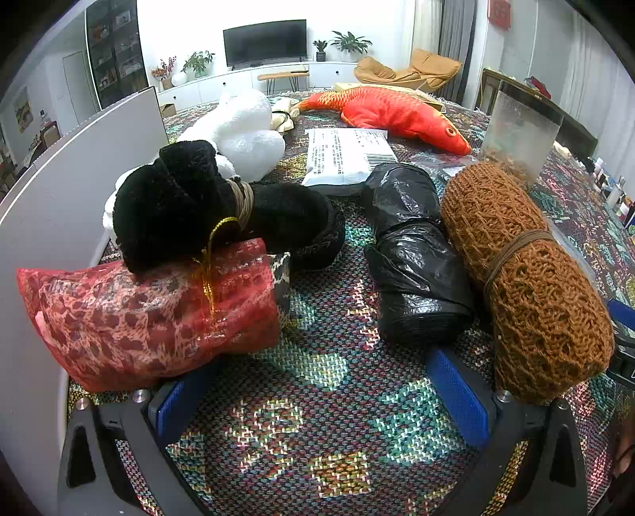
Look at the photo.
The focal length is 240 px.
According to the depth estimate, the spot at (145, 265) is 7.2 cm from the camera.
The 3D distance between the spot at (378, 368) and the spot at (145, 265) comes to 10.9 cm.
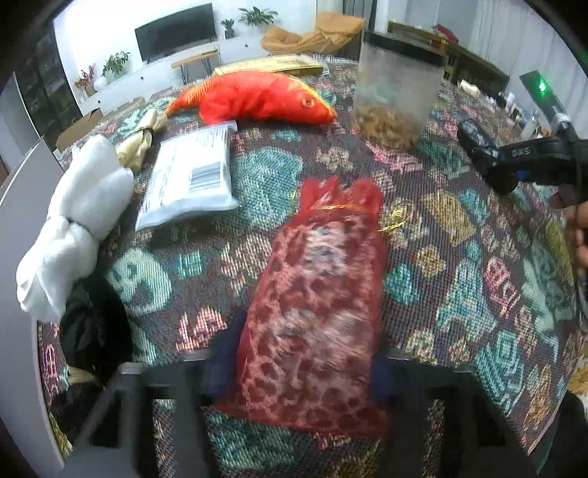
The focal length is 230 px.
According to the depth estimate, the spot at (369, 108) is 18.9 cm from the camera.
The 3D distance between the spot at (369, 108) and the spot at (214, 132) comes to 15.5 cm.
